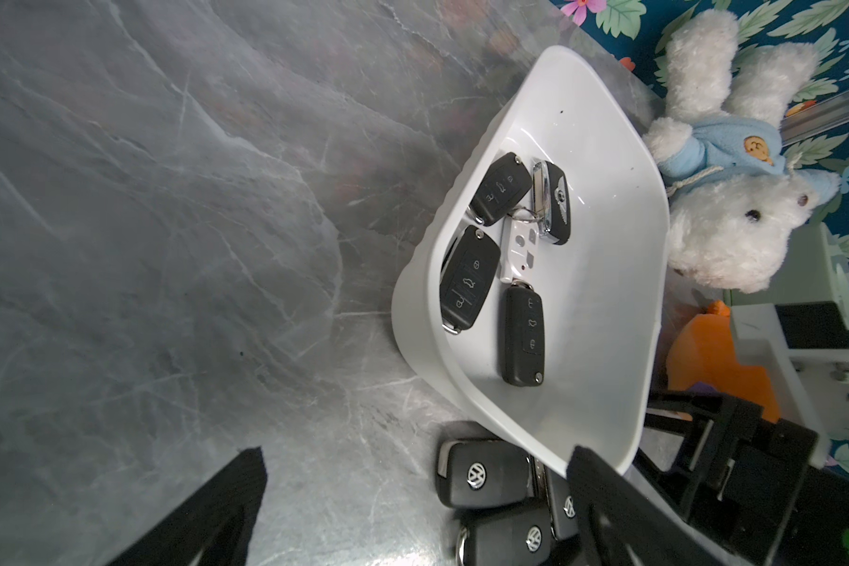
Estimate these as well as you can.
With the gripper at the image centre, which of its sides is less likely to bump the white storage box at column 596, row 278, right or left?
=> Left.
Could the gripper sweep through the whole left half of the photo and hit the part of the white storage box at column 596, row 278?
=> No.
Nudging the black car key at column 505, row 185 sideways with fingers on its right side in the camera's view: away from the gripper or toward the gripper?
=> Toward the gripper.
